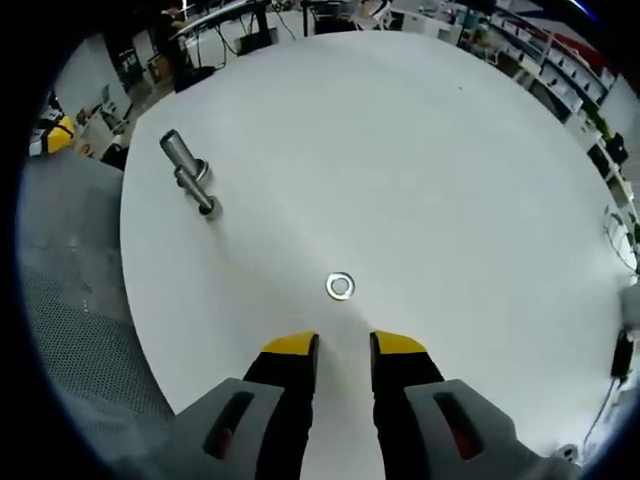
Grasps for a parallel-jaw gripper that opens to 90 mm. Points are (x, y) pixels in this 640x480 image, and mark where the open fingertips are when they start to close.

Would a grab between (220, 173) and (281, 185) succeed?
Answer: No

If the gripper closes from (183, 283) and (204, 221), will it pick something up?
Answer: No

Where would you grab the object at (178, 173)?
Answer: [[195, 218], [199, 172]]

